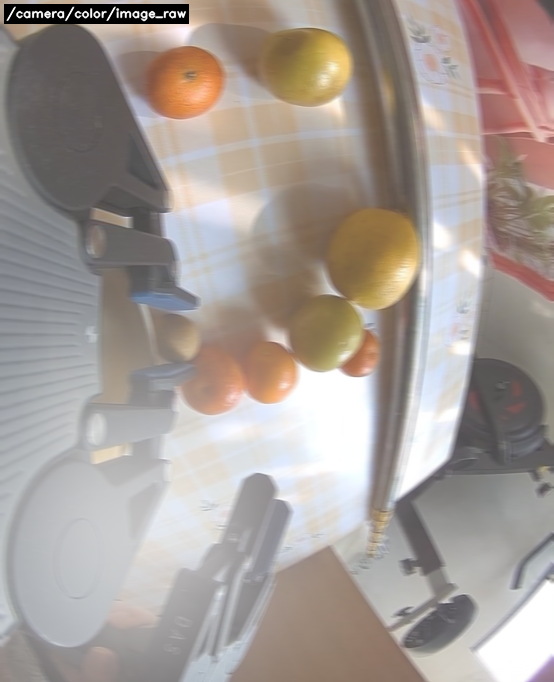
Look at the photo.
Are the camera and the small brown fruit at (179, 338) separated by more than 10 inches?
no
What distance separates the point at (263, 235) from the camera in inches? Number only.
7
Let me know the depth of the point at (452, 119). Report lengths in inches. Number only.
7
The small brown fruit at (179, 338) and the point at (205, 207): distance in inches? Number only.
3
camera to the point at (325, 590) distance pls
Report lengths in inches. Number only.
16
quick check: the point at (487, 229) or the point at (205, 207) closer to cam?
point at (205, 207)
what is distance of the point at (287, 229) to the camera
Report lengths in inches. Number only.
7
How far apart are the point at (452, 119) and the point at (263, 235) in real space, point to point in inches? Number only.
8
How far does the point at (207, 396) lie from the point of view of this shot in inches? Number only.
7
